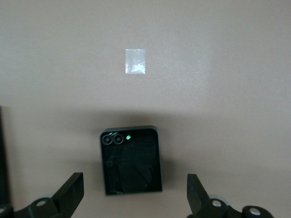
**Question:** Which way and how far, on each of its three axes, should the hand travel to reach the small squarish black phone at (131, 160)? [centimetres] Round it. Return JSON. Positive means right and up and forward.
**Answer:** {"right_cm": -1, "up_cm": 0, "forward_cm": 4}

